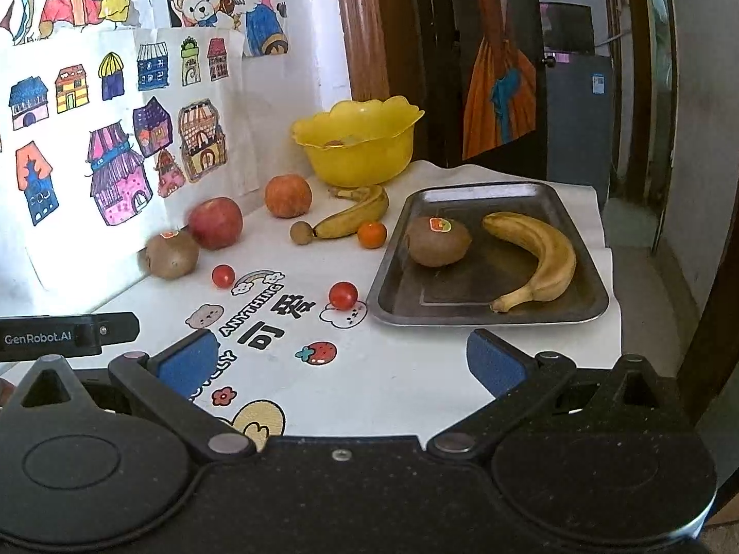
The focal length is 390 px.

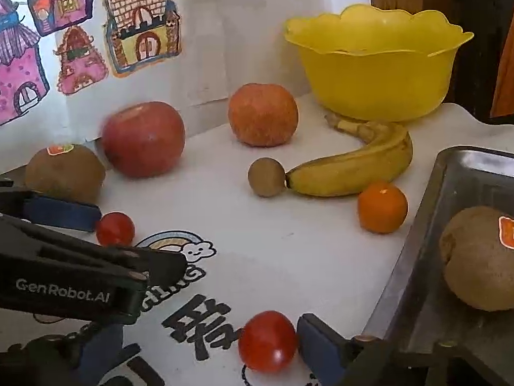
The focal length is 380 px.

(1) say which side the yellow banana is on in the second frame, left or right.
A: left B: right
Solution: B: right
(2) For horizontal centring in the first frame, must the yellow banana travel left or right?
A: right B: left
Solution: B: left
